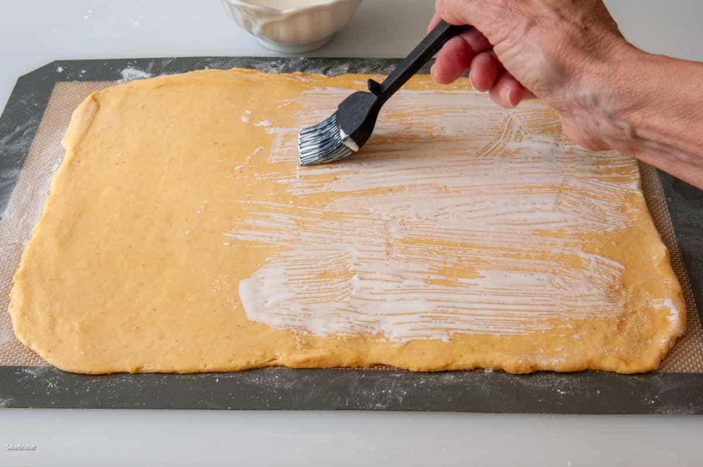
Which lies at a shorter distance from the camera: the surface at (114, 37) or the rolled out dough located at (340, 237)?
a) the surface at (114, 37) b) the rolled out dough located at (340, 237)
b)
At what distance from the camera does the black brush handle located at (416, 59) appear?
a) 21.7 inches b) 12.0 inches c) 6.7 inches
a)
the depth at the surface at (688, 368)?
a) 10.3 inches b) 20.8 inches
b)
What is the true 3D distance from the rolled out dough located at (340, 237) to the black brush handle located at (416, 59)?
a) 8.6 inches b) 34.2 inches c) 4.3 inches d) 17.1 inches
c)
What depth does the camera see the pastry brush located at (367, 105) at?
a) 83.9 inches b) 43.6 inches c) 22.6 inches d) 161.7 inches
c)
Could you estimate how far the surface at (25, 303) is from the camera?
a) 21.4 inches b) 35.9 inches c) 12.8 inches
a)
